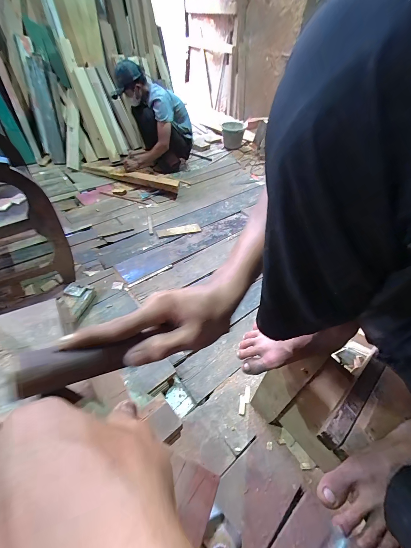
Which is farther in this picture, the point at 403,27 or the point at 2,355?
the point at 2,355

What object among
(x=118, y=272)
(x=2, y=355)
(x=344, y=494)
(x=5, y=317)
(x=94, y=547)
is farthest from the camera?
(x=118, y=272)

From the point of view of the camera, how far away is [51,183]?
1915 millimetres

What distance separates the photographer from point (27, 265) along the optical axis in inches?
49.31

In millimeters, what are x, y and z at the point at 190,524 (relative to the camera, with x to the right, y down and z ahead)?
(-9, 157, 148)

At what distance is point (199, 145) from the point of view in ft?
8.426

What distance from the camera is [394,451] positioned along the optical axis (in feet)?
1.061

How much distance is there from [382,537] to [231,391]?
0.621m

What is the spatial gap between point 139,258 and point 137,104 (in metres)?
1.299

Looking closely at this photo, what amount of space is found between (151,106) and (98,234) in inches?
40.48

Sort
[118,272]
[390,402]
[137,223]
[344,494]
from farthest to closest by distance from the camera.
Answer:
[137,223]
[118,272]
[390,402]
[344,494]

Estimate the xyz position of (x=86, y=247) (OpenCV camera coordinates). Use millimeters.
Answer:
(-703, -157, 1391)

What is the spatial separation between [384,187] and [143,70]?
2.271 meters

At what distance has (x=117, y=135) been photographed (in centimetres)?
205.4

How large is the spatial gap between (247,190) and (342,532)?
2060 mm

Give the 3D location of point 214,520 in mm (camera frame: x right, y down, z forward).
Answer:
(18, 483, 464)

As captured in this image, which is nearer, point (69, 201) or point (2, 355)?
point (2, 355)

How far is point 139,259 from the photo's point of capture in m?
1.340

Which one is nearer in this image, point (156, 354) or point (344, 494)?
point (156, 354)

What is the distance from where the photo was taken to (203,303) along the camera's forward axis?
24.4 cm

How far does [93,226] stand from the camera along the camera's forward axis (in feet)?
5.107

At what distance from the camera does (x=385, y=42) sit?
0.340ft

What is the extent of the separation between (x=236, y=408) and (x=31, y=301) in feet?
3.348
